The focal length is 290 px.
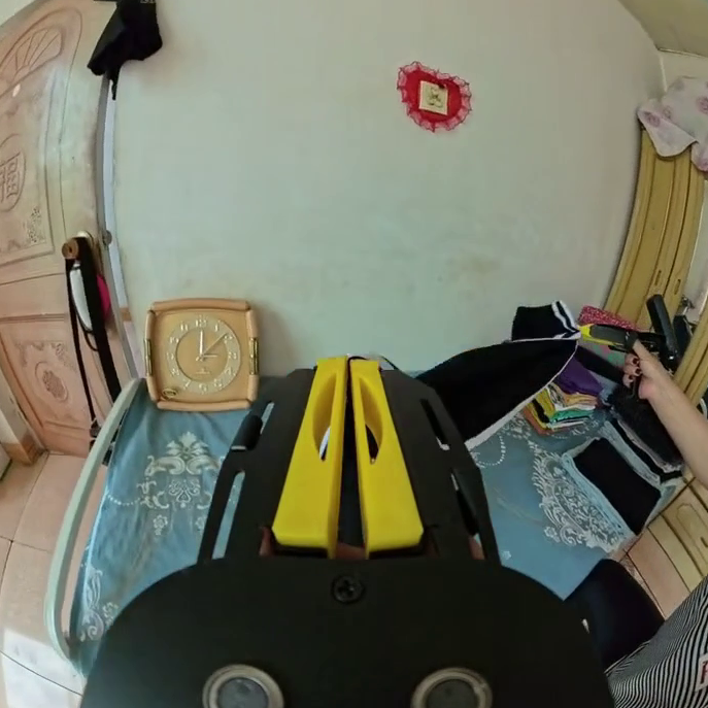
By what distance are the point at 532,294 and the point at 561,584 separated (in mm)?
1176

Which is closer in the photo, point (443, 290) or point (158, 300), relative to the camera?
point (158, 300)

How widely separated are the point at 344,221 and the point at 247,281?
36.2 centimetres

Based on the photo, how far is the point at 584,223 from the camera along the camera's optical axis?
1.082 m

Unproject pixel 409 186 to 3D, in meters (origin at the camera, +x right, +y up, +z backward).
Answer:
(0.183, 0.550, -0.856)

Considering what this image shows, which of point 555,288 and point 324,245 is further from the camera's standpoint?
point 555,288

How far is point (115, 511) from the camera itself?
0.506 m

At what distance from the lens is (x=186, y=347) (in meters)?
0.849

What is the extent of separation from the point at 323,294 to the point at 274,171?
42.3 cm

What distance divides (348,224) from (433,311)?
0.477 m

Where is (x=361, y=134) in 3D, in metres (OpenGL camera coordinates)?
(0.025, 0.670, -0.744)

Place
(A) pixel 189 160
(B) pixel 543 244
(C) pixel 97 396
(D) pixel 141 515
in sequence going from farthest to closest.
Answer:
(B) pixel 543 244, (C) pixel 97 396, (A) pixel 189 160, (D) pixel 141 515

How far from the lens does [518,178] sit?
91.5cm

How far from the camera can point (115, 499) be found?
20.98 inches

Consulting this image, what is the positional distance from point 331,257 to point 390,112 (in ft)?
1.681

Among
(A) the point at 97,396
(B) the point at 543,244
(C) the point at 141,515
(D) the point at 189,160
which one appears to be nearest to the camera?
(C) the point at 141,515

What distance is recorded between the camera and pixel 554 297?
1257 millimetres

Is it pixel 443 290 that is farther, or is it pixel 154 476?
pixel 443 290

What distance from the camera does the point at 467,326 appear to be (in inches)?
47.40

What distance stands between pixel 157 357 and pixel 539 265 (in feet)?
5.177

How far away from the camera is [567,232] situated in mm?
1086

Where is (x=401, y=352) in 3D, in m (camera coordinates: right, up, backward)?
(0.194, 0.006, -1.180)

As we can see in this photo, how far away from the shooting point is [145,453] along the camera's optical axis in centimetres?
67.5
